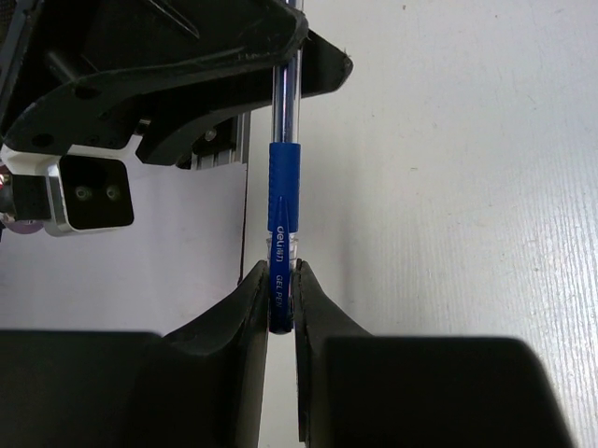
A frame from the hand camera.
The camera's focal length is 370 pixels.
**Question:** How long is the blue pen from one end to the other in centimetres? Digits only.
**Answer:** 8.7

